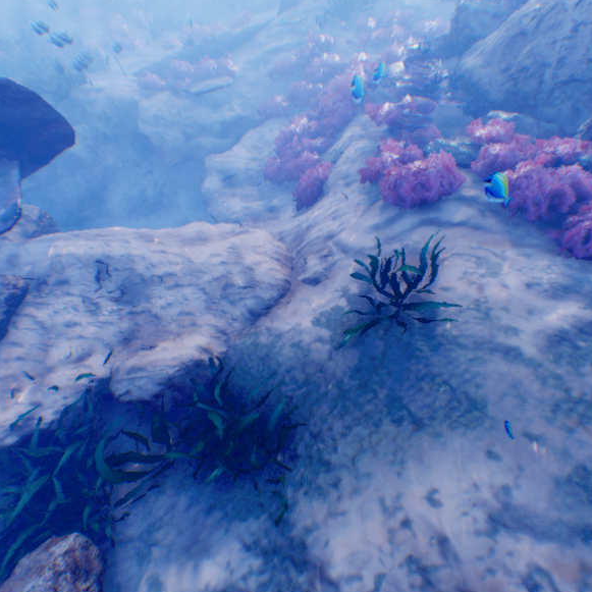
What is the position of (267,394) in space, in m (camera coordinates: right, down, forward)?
(-0.42, 1.48, 4.87)

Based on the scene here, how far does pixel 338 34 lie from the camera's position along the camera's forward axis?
16232 mm

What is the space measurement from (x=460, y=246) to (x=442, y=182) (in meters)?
1.54

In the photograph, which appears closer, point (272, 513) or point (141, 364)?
point (272, 513)

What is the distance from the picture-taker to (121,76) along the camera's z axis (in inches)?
678

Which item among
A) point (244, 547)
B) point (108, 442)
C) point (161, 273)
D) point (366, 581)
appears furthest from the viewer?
point (161, 273)

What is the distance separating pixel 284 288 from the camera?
665 centimetres

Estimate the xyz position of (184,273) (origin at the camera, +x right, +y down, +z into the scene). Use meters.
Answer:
(-2.30, -0.46, 6.89)

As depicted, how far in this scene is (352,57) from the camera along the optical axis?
1494 centimetres

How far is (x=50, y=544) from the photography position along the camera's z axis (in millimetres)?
3946

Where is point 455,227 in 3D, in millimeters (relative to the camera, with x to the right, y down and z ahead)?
(2952, -1254, 5900)

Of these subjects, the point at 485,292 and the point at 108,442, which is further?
the point at 108,442

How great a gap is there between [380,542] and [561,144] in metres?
7.39

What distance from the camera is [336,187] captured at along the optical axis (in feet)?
28.4

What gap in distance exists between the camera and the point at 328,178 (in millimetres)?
9199

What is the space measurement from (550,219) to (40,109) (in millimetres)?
10412

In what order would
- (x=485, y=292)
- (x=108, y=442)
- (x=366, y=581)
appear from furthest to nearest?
(x=108, y=442) > (x=485, y=292) > (x=366, y=581)

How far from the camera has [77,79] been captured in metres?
15.1

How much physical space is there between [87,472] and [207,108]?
51.4 ft

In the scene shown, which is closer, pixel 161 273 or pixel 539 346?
pixel 539 346

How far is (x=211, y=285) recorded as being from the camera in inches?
262

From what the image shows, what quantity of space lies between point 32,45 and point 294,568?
84.1 feet

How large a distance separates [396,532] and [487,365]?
2225 mm
